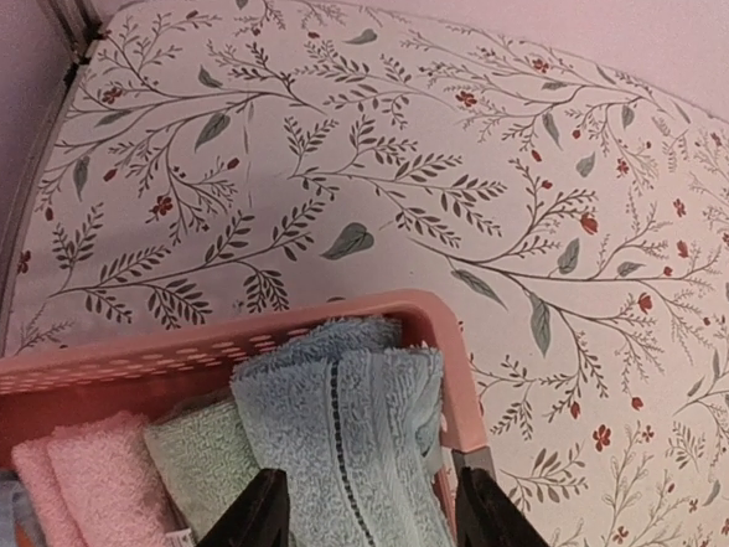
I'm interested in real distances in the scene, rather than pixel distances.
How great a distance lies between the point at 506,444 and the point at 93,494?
221 mm

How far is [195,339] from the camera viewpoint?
0.142m

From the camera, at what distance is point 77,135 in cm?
24.0

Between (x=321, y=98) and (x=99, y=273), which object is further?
(x=321, y=98)

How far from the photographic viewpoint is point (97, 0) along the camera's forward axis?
0.873 ft

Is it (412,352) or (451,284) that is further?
(451,284)

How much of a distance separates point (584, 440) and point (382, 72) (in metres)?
0.289

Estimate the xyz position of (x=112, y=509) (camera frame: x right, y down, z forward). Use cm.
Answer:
(-11.2, 10.4, 14.4)

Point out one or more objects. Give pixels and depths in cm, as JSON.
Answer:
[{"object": "pink basket", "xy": [166, 347], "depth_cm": 14.1}, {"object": "blue towel", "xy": [352, 454], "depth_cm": 13.5}]

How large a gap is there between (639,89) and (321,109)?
1.019ft

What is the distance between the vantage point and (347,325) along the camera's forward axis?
0.152m

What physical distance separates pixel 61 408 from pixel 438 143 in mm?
289

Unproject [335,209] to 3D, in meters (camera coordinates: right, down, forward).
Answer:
(-0.017, -0.038, 0.250)

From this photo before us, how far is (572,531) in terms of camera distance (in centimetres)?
21.7

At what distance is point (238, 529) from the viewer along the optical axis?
0.217 ft

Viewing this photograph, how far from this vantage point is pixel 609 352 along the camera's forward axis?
25.1cm

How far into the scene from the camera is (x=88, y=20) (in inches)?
10.86

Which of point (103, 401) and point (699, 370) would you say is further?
point (699, 370)
